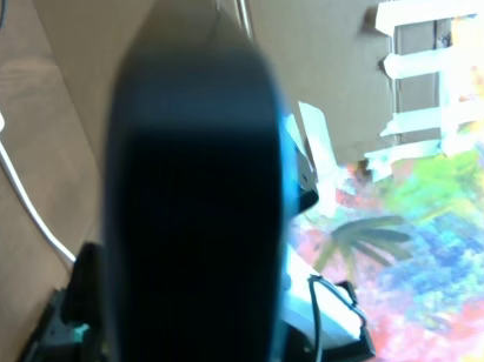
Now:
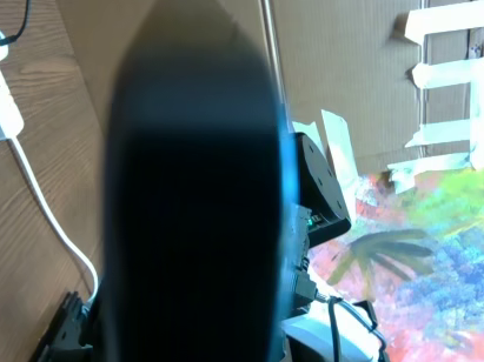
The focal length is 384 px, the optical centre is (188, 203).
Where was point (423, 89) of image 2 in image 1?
[395, 79]
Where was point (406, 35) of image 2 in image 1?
[377, 27]
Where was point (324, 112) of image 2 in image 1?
[301, 104]
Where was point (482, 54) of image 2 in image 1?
[448, 44]
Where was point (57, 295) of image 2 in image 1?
[44, 292]
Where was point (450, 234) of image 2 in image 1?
[426, 219]
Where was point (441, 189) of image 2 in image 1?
[415, 176]
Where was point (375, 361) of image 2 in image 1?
[356, 337]
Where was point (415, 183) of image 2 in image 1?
[391, 171]
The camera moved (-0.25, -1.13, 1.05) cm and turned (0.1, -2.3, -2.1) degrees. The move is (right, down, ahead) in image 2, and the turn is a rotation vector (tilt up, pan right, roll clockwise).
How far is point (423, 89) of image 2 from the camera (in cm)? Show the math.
Match in image 1: (395, 79)
Lens distortion: small
Corrected for the turn = (395, 79) rotated by (-0.1, 2.3, 2.1) degrees = (420, 85)
Parallax in y = 85 - 89 = -4 px, too small to triangulate
Depth ~ 84.8 cm
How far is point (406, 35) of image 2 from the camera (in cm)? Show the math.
Match in image 1: (377, 27)
Lens distortion: small
Corrected for the turn = (377, 27) rotated by (-0.1, 2.3, 2.1) degrees = (403, 32)
Parallax in x = 403 - 406 = -3 px, too small to triangulate
Depth ~ 79.8 cm
